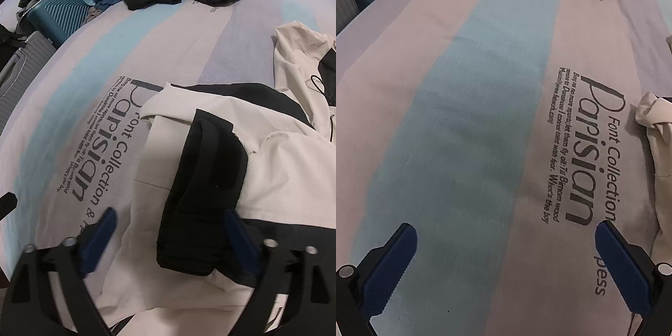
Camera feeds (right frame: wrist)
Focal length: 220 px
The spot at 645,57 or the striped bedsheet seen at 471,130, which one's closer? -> It's the striped bedsheet seen at 471,130.
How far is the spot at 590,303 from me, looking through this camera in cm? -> 16.5 centimetres.
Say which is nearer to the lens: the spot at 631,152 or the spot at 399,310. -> I'd say the spot at 399,310.
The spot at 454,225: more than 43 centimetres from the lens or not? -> nope
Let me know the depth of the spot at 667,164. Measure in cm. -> 18.9 centimetres from the camera.
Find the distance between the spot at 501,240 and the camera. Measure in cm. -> It's about 18.7 centimetres away.
